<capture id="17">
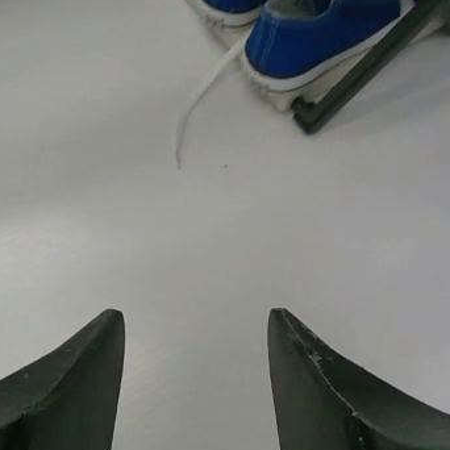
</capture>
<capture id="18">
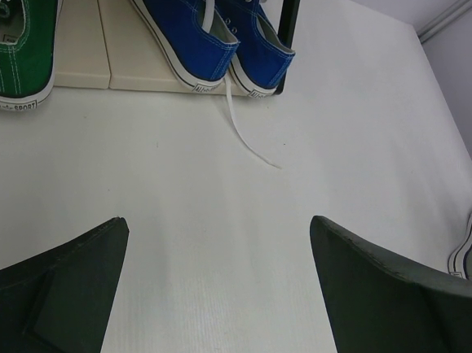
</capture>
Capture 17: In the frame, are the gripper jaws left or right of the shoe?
left
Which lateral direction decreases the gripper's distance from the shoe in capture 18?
left
